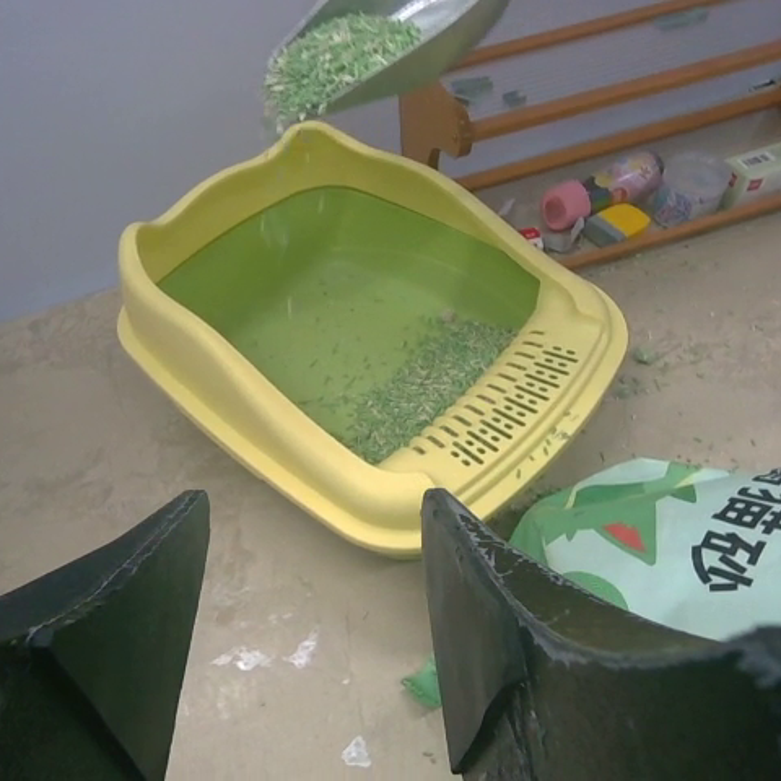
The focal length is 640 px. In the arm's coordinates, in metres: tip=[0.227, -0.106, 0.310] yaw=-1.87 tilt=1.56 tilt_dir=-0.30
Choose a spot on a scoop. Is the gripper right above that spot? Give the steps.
Scoop: at (451, 25)
Spot straight below the gripper: (401, 772)
Error right in the picture: about 0.063 m
Error up in the picture: about 0.265 m
Picture right, in the arm's axes = (cos(yaw), sin(yaw)) = (cos(-1.87), sin(-1.87)) = (-0.295, -0.956)
Picture up, in the arm's axes = (-sin(yaw), cos(yaw)) = (0.956, -0.295)
Move = error right * picture right + error up * picture up = 0.063 * (-0.295, -0.956) + 0.265 * (0.956, -0.295) = (0.235, -0.138) m
New position = tip + move = (0.227, -0.106) + (0.235, -0.138) = (0.462, -0.244) m
Length of the move = sqrt(0.235^2 + (-0.138)^2) = 0.273 m
Lined up (within 0.02 m)? 0.273 >= 0.02, so no
